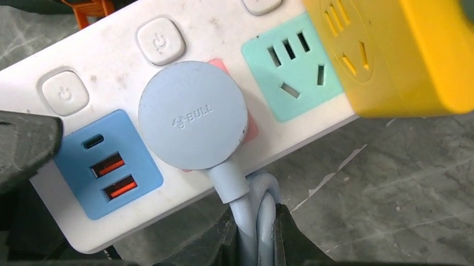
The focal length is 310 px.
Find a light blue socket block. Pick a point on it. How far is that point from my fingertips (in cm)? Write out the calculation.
Where the fingertips would meet: at (259, 209), depth ≈ 14.9 cm
Light blue socket block: at (296, 73), depth ≈ 12.4 cm
Ahead = object depth - fingertip depth = 12.4 - 14.9 = -2.5 cm
Right of the fingertips ≈ 1.6 cm
Down from the fingertips ≈ -5.7 cm
Total distance = sqrt(ahead^2 + right^2 + down^2) = sqrt((-2.5)^2 + 1.6^2 + (-5.7)^2) = 6.4 cm
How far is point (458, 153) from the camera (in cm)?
18.1
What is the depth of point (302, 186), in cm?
21.5
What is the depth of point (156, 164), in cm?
12.5
